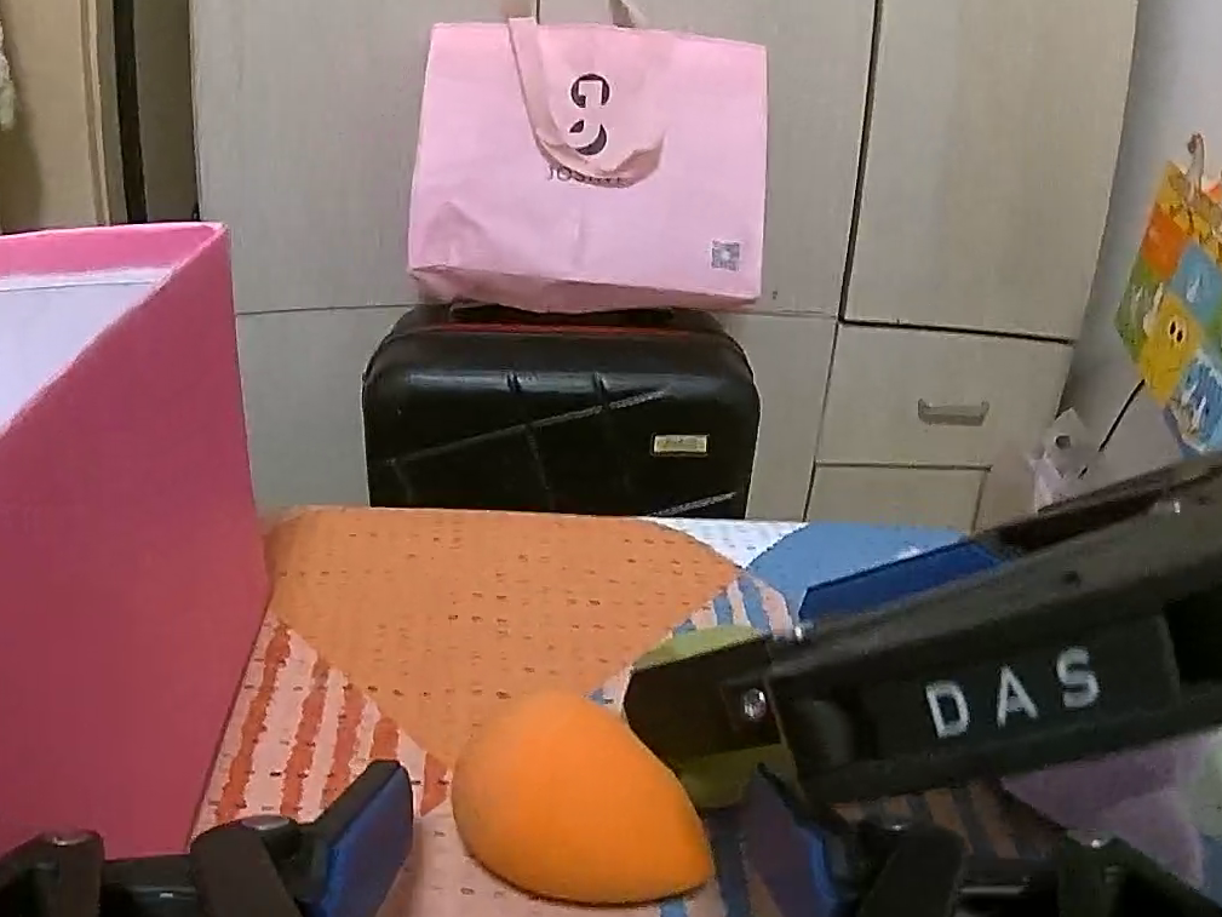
Prompt: Planning a pinch grasp: is the orange egg-shaped sponge narrower than the 0.032 m finger gap?
Response: No.

Prompt: What's the depth of the black suitcase in this frame? Measure in metres. Tell me briefly.
Response: Roughly 0.764 m.

Prompt: I'm trying to tell which is farther from the camera, the orange egg-shaped sponge or the pink tote bag at (590, 167). Answer in a sentence.
Response: The pink tote bag lies farther out.

